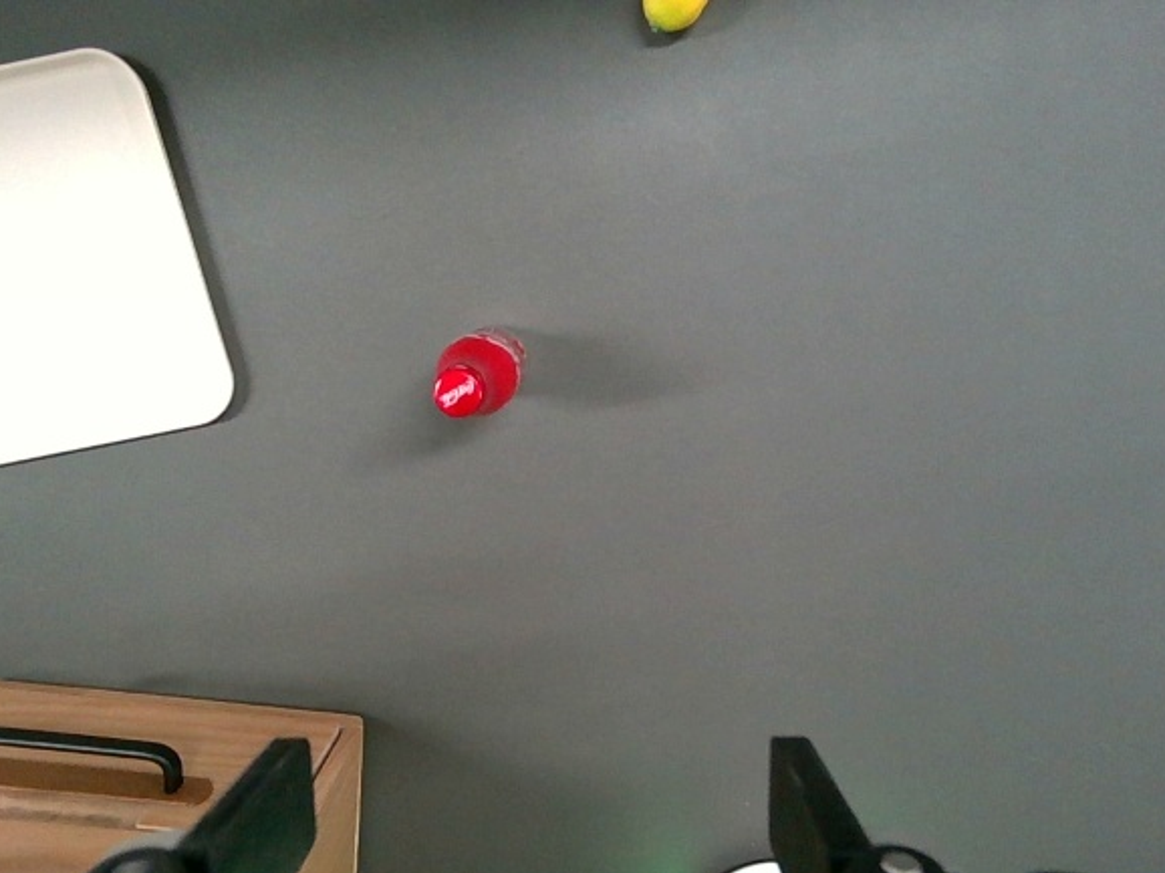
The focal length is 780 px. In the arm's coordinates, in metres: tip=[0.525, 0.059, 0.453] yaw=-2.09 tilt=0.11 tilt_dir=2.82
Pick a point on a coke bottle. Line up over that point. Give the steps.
Coke bottle: at (476, 378)
Where the gripper would land: (557, 414)
Gap right in the picture ~ -0.040 m
Gap up in the picture ~ 0.046 m
Picture right, in the arm's axes = (cos(yaw), sin(yaw)) = (cos(-2.09), sin(-2.09)) = (-0.496, -0.868)
Picture up, in the arm's axes = (-sin(yaw), cos(yaw)) = (0.868, -0.496)
Move = gap right * picture right + gap up * picture up = -0.040 * (-0.496, -0.868) + 0.046 * (0.868, -0.496) = (0.060, 0.012) m
Goal = tip + move = (0.525, 0.059) + (0.060, 0.012) = (0.585, 0.071) m
Length of the move = sqrt(0.060**2 + 0.012**2) = 0.061 m
Lined up to begin with (within 0.02 m)? 0.061 >= 0.02, so no
